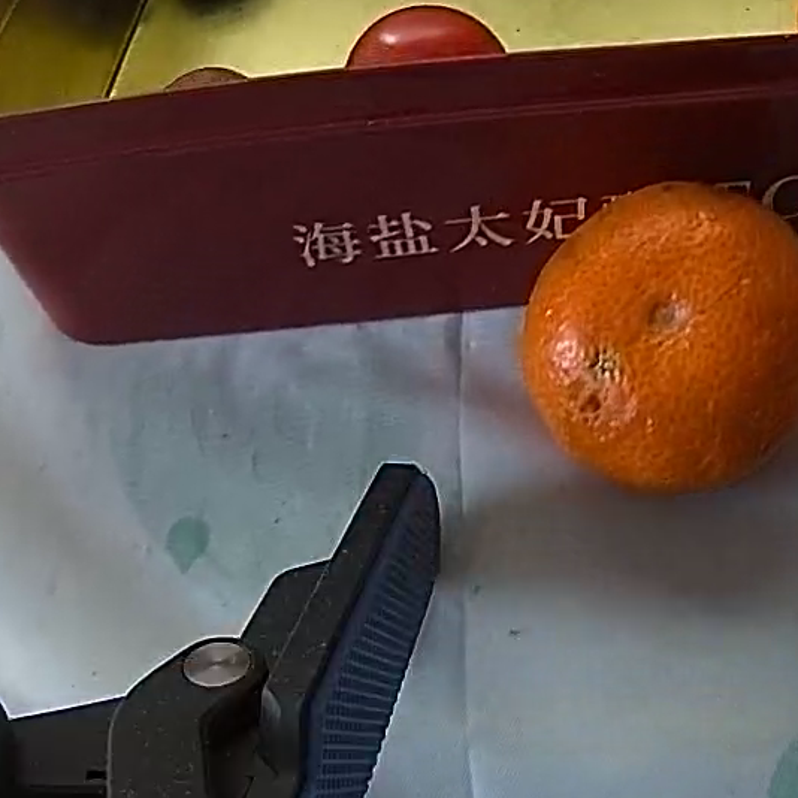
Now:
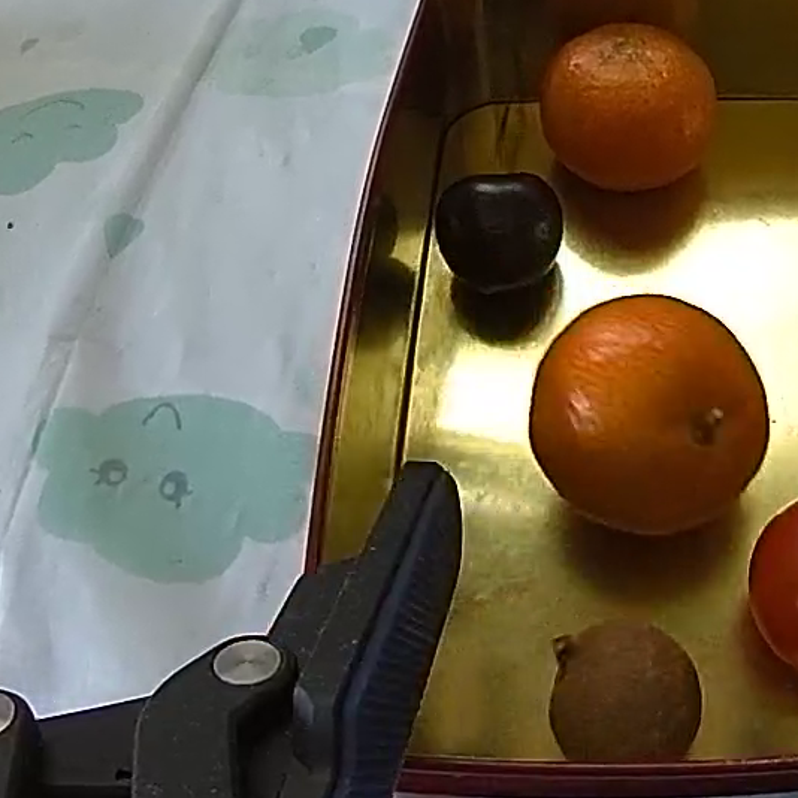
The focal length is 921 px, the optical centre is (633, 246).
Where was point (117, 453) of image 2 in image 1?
out of view
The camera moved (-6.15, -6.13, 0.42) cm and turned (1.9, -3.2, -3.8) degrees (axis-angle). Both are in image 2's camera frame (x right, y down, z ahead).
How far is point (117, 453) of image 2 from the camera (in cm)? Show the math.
Same point in image 1: out of view, so can't triangulate
Depth by eye ≈ 17.1 cm
